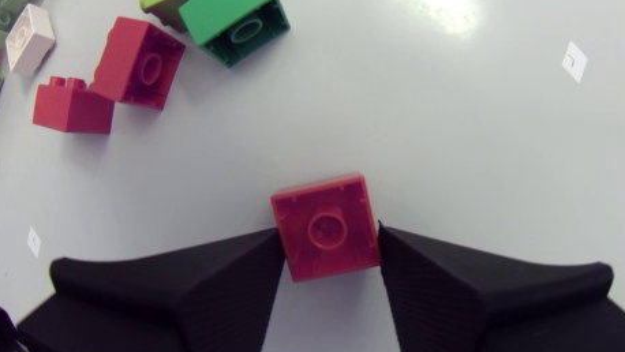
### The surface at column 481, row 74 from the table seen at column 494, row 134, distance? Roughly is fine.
3 centimeters

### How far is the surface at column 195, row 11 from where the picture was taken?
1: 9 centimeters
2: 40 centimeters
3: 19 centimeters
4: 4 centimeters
1

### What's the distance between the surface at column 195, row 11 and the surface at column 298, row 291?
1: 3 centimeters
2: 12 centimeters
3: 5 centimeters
2

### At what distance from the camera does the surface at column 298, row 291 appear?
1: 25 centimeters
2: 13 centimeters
2

